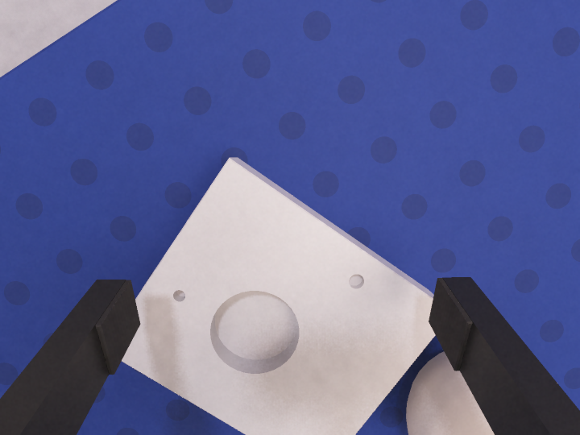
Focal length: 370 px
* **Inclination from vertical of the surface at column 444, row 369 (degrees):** 2 deg
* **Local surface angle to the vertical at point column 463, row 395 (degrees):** 25 deg
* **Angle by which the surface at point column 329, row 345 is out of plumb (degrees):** 90 deg
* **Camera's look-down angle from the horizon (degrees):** 80 deg
